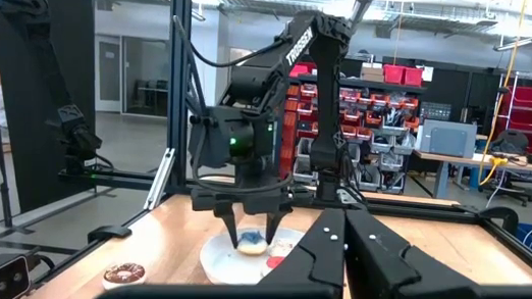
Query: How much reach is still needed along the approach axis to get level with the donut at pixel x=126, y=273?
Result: 24.3 cm
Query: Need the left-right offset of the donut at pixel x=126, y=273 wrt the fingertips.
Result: 24.6 cm to the left
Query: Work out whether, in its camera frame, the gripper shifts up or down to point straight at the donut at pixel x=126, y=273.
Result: down
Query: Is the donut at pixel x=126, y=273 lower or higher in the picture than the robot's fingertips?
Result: lower
